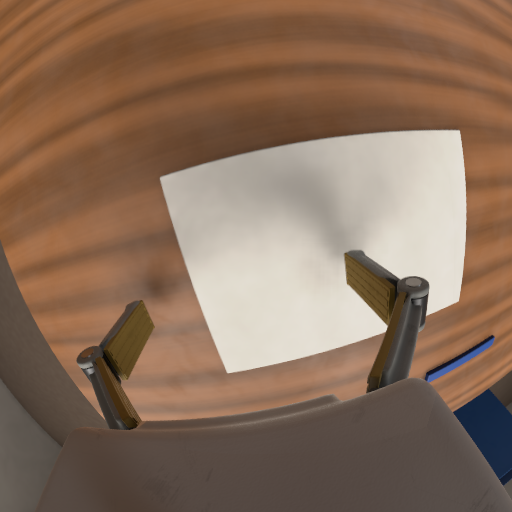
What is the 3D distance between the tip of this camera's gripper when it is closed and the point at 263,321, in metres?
0.04

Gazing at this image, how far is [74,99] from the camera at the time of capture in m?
0.14

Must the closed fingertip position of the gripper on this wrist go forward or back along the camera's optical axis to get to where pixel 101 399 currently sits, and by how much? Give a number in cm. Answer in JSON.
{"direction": "back", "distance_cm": 8.6}

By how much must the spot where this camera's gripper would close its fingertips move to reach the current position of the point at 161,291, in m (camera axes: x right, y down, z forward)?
(-0.067, 0.003, 0.020)

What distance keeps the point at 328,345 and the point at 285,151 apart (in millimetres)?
168

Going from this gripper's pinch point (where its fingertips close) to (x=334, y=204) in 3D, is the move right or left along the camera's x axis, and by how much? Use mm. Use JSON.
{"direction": "right", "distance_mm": 65}

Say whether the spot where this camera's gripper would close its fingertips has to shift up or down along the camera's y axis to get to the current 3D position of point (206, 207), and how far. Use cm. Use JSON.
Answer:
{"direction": "up", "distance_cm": 5.9}

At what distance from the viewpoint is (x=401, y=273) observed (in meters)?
0.20

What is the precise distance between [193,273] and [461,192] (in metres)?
0.25

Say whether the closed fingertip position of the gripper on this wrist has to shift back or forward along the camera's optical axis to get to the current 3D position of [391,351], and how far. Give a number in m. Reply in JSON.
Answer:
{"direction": "back", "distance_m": 0.096}

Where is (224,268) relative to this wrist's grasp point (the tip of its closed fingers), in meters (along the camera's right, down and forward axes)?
(-0.015, -0.016, 0.014)

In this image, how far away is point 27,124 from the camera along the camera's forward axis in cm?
13.4

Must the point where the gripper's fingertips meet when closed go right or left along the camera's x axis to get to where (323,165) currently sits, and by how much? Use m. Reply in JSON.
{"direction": "right", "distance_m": 0.055}

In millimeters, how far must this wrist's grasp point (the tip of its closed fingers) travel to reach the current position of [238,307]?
30

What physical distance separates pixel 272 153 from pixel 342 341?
17.2 cm

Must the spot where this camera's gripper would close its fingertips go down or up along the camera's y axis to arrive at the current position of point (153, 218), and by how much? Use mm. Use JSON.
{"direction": "up", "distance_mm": 53}

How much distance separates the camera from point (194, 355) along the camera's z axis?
0.21 m

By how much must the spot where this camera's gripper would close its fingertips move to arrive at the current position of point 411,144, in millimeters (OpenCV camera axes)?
(132, -114, -10)

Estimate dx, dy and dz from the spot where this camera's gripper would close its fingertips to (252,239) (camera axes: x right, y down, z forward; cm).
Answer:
(0.6, -3.7, 0.8)

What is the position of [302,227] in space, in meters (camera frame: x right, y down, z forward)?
(0.033, -0.020, 0.178)
